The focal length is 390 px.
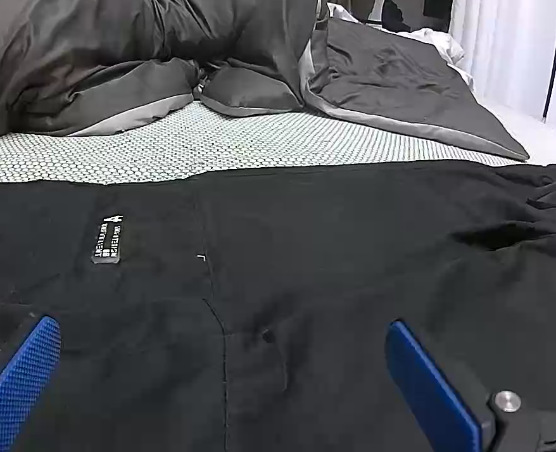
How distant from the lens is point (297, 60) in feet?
2.439

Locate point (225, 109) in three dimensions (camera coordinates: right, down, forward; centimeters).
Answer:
(-9.2, -21.2, 68.7)

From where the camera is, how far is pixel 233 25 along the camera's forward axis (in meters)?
0.710

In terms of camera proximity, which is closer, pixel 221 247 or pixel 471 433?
pixel 471 433

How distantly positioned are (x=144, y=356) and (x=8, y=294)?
126 mm

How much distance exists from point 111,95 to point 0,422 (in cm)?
66.6

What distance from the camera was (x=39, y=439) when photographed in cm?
14.4

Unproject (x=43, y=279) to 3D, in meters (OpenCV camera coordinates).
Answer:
(-0.178, 0.043, 0.261)

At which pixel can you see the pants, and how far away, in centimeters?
[233,287], 27.9 centimeters

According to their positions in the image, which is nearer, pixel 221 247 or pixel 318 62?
pixel 221 247

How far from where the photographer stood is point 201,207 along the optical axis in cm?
38.0

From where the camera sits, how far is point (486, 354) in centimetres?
23.1

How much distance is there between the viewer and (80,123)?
58.6cm

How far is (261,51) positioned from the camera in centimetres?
72.3

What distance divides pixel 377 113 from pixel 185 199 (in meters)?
0.454

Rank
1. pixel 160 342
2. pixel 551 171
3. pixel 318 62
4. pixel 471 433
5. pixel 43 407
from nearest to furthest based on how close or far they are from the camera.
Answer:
pixel 471 433, pixel 43 407, pixel 160 342, pixel 551 171, pixel 318 62

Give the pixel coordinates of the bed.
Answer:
[30,161]

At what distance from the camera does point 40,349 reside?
88 millimetres

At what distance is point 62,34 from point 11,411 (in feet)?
2.239
